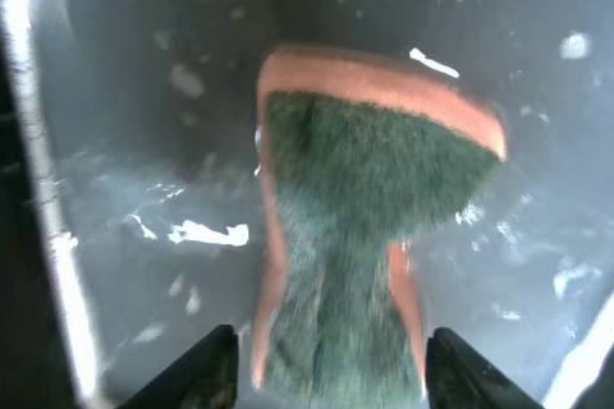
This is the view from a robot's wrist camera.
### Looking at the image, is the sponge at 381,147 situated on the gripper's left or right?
right

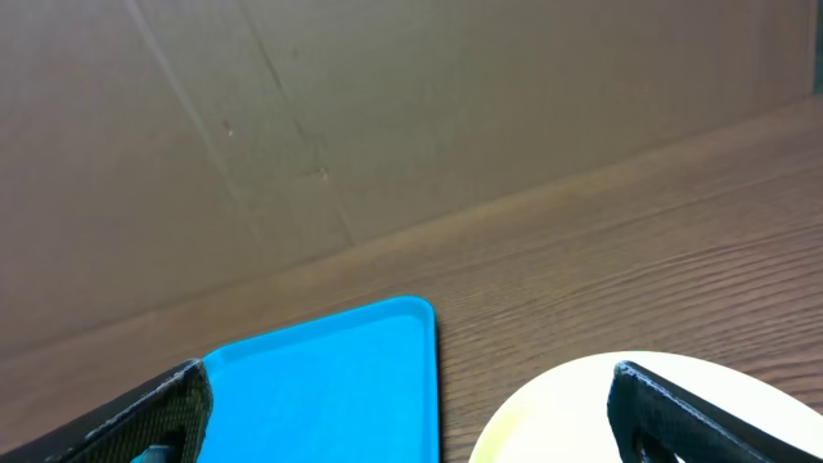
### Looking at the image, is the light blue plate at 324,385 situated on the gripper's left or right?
left

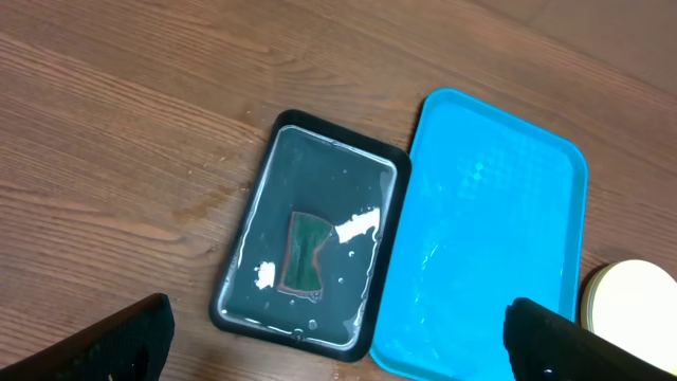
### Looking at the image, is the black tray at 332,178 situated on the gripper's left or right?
left

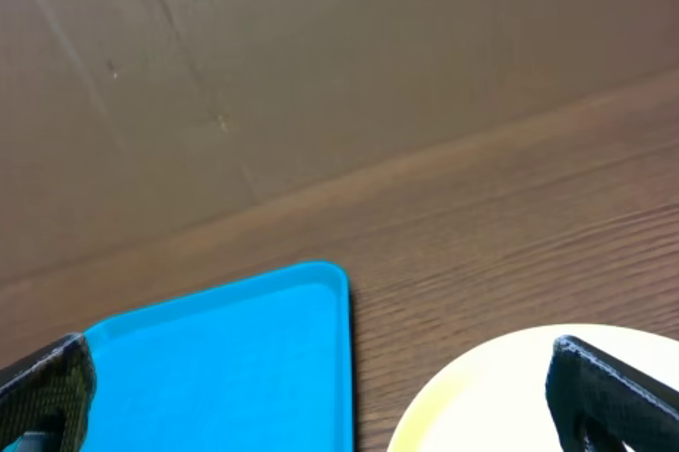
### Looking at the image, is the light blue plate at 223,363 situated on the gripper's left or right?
left

